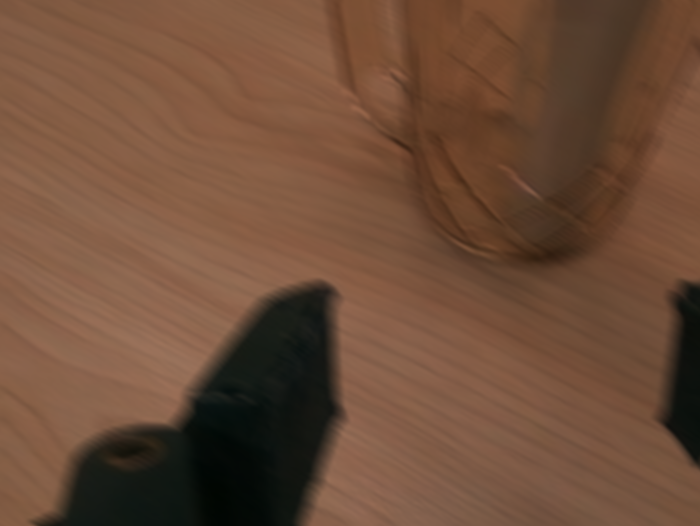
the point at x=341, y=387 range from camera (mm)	167
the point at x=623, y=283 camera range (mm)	179
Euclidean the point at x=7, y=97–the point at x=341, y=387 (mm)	171
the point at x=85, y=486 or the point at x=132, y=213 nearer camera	point at x=85, y=486
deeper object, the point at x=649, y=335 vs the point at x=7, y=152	point at x=7, y=152
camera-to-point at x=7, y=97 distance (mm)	249
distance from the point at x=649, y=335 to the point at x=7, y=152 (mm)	215
